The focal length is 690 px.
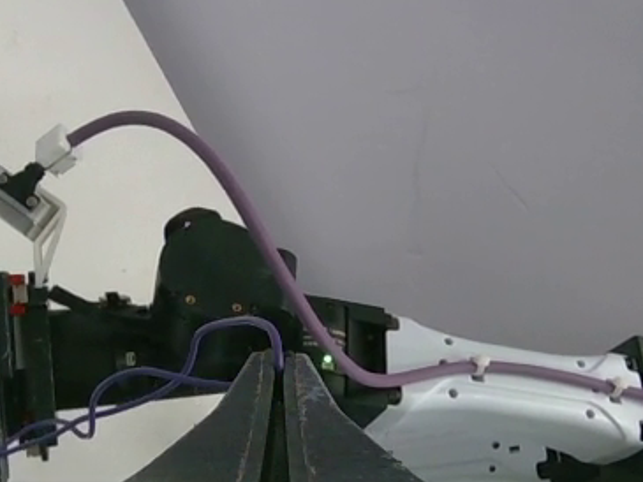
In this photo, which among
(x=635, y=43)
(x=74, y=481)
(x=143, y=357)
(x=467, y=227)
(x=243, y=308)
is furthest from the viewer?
(x=467, y=227)

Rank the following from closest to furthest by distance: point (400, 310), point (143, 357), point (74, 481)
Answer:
point (143, 357) < point (74, 481) < point (400, 310)

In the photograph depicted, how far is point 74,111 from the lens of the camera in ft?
2.418

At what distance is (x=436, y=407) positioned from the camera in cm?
39.6

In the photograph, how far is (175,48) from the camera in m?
0.928

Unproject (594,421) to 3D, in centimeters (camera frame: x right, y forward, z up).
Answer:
(16.8, 42.6, -11.1)

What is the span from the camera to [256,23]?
2.847ft

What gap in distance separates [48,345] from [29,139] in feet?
1.337

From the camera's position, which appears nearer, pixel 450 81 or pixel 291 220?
pixel 450 81

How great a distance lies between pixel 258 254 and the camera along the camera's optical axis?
340mm

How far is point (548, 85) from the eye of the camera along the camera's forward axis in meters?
0.734

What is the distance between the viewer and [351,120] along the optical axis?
2.792 ft

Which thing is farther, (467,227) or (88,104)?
(467,227)

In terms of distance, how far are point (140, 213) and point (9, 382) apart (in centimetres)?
45.2

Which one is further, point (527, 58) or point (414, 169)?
point (414, 169)

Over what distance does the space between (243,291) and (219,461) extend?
243 mm

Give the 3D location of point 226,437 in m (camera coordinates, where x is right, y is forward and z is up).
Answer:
(-0.013, 0.093, -0.027)

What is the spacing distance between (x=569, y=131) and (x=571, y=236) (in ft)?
0.379

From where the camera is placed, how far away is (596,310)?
784mm

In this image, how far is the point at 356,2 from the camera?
804 millimetres

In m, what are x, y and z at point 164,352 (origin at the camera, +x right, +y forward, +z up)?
(-0.081, 0.349, -0.057)

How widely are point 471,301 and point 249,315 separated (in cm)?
57.5

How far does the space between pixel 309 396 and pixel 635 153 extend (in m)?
0.692
